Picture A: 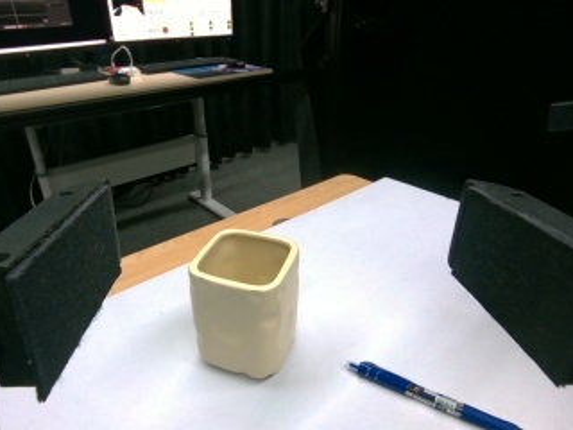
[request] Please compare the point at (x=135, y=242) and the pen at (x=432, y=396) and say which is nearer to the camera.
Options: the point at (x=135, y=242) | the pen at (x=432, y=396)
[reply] the pen at (x=432, y=396)
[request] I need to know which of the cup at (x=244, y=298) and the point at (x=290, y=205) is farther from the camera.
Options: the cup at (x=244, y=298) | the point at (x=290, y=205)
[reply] the point at (x=290, y=205)
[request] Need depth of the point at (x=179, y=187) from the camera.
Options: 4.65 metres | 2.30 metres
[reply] 2.30 metres
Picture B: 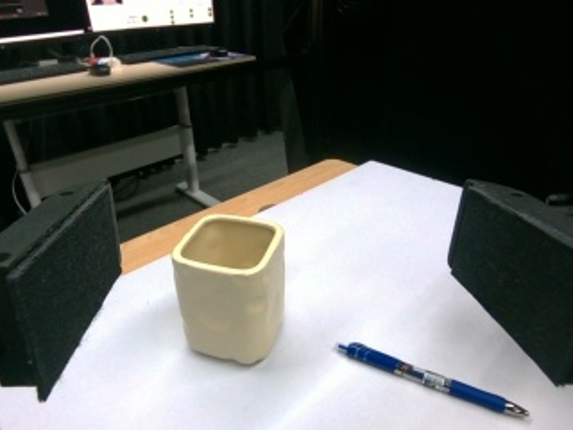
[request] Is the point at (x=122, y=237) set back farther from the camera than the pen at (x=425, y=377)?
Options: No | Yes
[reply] Yes
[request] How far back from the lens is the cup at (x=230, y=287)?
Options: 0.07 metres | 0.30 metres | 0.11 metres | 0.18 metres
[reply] 0.30 metres
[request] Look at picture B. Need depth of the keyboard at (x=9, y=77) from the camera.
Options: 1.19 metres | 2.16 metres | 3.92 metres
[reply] 1.19 metres
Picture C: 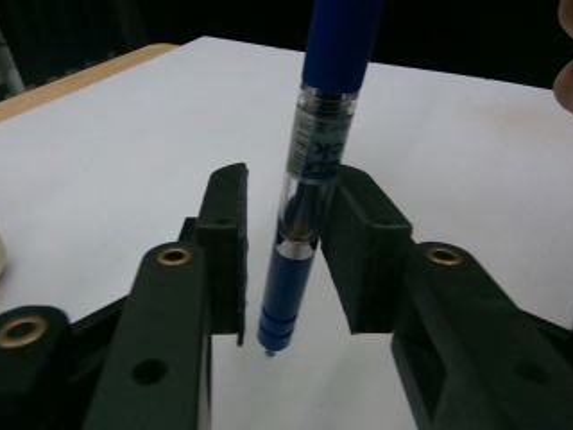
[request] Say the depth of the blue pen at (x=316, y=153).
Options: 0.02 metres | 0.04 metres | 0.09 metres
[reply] 0.09 metres
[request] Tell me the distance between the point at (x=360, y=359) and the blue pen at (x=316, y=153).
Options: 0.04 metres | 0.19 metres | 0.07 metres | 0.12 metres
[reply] 0.12 metres
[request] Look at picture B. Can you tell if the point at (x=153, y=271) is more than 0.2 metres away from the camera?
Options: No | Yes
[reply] Yes
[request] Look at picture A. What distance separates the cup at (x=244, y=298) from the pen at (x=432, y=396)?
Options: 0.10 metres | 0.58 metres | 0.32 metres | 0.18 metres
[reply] 0.18 metres
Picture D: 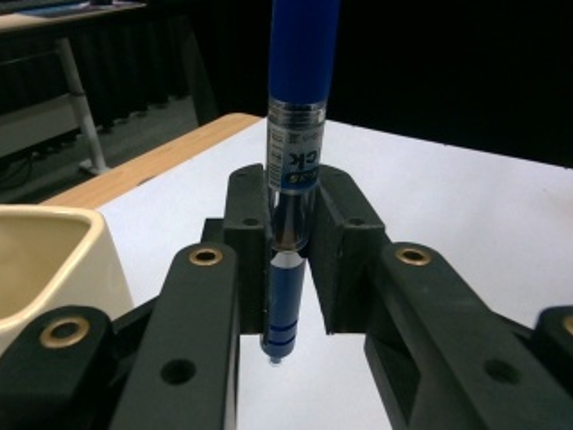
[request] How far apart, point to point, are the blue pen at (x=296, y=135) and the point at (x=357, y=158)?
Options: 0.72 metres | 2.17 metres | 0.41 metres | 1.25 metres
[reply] 0.41 metres
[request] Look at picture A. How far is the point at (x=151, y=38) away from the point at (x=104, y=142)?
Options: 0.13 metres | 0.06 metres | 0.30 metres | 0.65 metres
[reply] 0.65 metres
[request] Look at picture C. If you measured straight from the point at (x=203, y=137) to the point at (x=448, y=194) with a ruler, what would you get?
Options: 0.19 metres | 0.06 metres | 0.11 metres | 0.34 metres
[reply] 0.19 metres
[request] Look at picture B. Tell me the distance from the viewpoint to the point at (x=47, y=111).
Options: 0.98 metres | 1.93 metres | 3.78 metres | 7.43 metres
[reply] 0.98 metres
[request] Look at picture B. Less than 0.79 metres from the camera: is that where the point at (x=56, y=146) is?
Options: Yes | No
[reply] No
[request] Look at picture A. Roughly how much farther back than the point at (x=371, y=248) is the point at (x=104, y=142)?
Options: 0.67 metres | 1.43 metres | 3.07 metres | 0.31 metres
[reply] 1.43 metres
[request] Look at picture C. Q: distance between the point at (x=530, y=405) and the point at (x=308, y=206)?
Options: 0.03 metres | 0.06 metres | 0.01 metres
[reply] 0.06 metres
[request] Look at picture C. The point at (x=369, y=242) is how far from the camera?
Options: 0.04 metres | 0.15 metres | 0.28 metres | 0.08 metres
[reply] 0.08 metres
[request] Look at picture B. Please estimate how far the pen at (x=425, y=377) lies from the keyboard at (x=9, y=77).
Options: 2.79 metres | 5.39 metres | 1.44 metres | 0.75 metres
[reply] 1.44 metres
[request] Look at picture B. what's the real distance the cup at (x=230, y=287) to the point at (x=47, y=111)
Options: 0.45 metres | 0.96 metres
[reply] 0.96 metres
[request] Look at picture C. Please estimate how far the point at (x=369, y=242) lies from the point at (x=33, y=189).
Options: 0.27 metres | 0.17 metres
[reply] 0.27 metres
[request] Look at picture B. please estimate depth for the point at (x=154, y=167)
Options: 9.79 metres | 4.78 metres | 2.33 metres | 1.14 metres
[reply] 2.33 metres
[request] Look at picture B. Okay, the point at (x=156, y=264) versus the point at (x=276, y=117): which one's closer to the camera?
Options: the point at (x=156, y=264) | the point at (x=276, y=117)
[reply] the point at (x=156, y=264)
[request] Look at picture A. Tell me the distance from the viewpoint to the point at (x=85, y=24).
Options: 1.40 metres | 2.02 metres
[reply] 1.40 metres
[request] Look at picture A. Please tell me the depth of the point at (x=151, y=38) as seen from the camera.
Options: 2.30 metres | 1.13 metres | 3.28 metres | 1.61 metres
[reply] 1.61 metres
